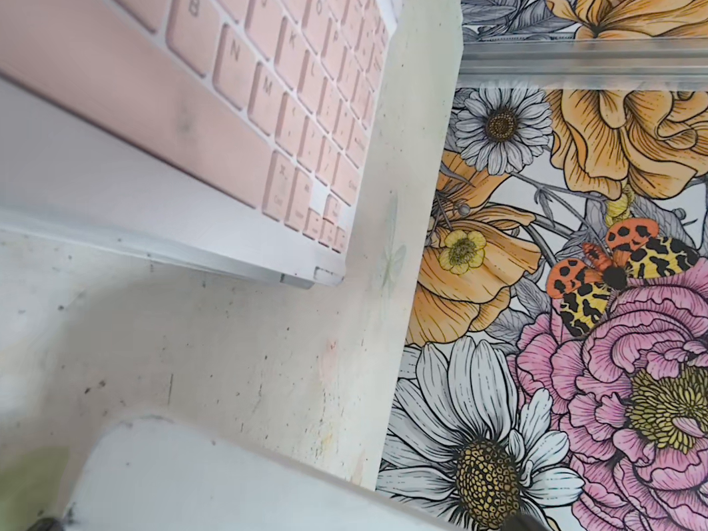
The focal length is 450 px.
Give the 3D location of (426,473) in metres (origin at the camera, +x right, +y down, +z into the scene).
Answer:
(0.095, 0.269, 0.623)

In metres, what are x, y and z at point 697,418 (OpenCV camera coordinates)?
(0.382, 0.165, 0.562)

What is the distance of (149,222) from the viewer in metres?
0.09

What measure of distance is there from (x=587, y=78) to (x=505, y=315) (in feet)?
0.97

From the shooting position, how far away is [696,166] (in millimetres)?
593

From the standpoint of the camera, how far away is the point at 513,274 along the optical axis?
0.63 metres

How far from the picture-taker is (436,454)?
624mm

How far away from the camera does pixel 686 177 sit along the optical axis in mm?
594

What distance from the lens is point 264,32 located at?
11.5cm

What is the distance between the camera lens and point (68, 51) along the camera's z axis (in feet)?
0.21

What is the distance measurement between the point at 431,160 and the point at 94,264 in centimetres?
45.0

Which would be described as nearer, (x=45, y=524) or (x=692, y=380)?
(x=45, y=524)

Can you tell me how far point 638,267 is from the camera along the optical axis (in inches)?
23.42

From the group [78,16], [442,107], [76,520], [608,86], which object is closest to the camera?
[78,16]

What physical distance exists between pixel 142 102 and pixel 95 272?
47mm

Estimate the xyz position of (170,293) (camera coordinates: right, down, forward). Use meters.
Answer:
(-0.058, 0.008, 0.133)

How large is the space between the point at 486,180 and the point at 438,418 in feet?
1.03

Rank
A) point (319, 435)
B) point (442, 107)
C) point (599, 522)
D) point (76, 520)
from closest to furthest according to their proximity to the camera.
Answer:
point (76, 520)
point (319, 435)
point (442, 107)
point (599, 522)

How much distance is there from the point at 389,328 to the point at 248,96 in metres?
0.36

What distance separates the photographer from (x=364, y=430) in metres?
0.43

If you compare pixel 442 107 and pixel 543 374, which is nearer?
pixel 442 107

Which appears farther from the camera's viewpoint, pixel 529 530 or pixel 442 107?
pixel 442 107

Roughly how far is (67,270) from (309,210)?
85 mm
